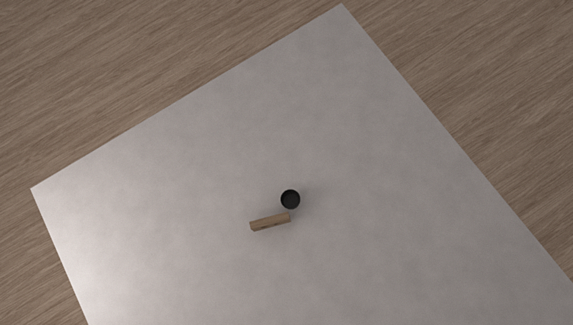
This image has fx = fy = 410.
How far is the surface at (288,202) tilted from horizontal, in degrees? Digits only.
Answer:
1
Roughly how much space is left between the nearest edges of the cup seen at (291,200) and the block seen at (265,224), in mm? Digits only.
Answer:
10
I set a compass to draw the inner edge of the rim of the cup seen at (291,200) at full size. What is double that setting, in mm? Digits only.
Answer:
54
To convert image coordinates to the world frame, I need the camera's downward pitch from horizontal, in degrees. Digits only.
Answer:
73
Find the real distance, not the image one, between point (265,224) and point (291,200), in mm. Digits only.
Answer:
115
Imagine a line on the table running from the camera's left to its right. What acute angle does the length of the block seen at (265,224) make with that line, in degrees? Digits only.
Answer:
14
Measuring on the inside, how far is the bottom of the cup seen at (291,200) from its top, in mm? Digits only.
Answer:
35
